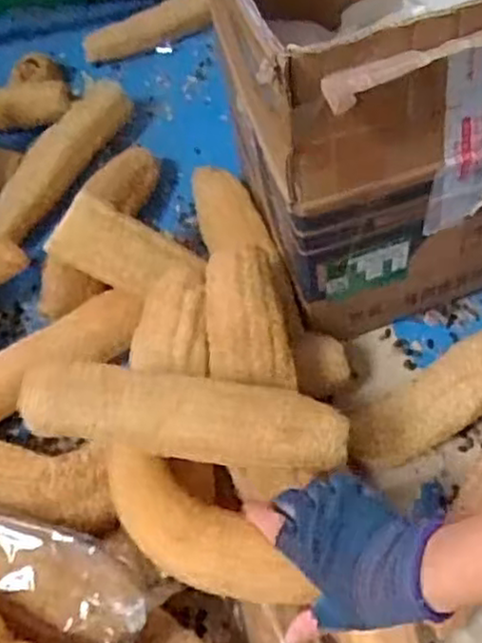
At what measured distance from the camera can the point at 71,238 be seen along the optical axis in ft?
2.462

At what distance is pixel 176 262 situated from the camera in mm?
778

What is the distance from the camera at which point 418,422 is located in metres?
0.718

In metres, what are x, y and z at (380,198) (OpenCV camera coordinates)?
(0.119, -0.105, 0.584)

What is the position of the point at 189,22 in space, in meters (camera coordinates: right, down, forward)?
(-0.081, -0.461, 1.048)

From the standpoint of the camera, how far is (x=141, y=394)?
0.574 m

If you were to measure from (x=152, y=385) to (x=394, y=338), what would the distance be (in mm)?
334

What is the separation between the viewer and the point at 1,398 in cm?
77.5

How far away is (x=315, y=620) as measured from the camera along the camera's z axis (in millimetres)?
557

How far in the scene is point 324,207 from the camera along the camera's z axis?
57.2 centimetres

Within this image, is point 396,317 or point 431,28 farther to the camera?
point 396,317

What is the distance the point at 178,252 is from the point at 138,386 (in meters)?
0.240

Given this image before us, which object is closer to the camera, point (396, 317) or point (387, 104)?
point (387, 104)

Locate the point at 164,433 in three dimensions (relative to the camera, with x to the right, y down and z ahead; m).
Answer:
(-0.056, 0.084, 0.583)

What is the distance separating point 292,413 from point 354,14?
0.442 m

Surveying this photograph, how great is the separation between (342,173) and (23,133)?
64.0cm

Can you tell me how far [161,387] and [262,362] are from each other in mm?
118

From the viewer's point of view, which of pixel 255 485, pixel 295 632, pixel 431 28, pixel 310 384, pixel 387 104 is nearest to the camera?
pixel 431 28

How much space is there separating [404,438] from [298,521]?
200 mm

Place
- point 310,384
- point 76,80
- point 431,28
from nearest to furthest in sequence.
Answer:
1. point 431,28
2. point 310,384
3. point 76,80

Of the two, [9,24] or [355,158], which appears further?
[9,24]

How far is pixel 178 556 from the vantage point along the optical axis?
1.917ft

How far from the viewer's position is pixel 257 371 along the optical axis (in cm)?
66.5
